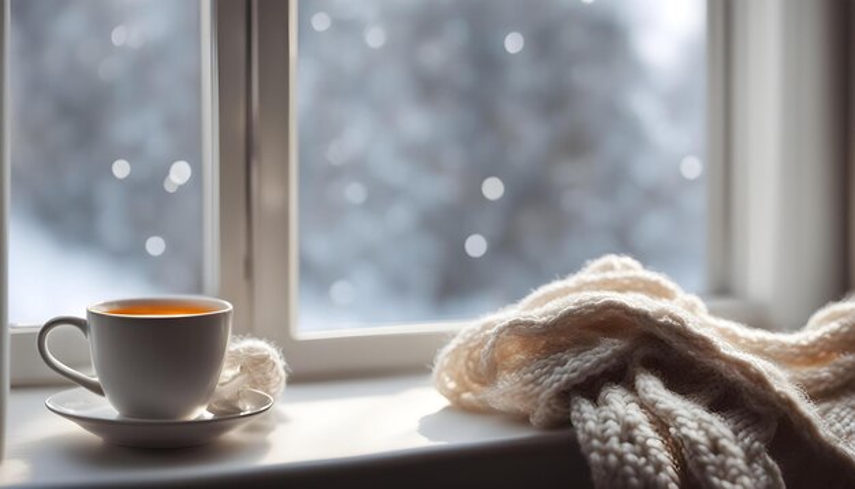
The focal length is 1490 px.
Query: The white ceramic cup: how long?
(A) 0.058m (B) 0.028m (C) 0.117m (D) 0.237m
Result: C
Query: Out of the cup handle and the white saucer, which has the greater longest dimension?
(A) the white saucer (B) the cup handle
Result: A
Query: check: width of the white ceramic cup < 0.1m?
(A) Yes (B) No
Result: A
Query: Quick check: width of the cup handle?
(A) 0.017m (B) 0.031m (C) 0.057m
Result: B
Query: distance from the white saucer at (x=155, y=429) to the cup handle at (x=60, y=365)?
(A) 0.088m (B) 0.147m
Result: A
